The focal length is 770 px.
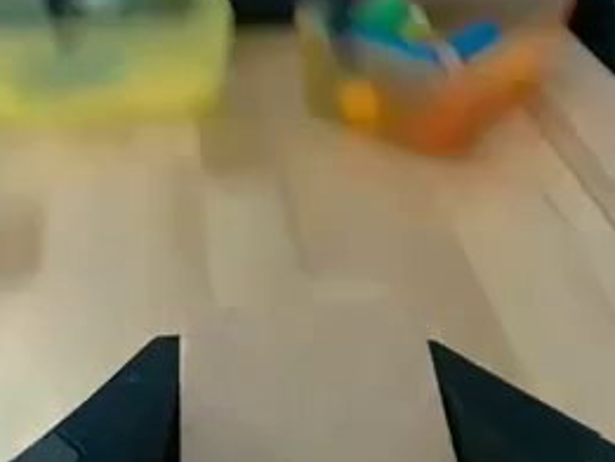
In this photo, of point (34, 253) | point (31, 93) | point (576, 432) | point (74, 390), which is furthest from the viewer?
point (31, 93)

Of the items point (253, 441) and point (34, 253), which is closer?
point (253, 441)

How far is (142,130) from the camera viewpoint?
50.3 cm

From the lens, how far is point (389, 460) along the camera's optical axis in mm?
81

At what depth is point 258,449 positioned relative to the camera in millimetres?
80

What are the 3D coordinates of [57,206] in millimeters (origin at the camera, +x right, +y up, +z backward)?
(-148, 15, -435)

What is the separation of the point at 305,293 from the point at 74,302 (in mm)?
119

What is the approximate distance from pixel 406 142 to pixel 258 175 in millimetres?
102

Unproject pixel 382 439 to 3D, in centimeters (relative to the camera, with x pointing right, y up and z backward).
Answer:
(0.8, -2.2, -8.3)

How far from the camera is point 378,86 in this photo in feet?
1.630

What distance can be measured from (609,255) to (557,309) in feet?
0.200

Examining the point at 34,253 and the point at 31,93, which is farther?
the point at 31,93

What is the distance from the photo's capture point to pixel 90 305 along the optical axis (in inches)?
14.82

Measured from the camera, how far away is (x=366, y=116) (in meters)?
0.514

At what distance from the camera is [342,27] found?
162mm

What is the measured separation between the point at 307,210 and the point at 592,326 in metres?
0.162

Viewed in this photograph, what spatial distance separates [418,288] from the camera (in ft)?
1.344

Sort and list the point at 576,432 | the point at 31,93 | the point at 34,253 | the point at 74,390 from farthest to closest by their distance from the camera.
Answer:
the point at 31,93 > the point at 34,253 > the point at 74,390 > the point at 576,432

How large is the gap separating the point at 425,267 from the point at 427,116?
114 millimetres

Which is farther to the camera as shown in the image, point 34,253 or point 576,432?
point 34,253

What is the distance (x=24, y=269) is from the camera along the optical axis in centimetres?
39.1

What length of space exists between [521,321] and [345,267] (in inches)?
3.64

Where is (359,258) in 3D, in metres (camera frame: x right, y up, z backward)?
(0.026, -0.015, -0.424)
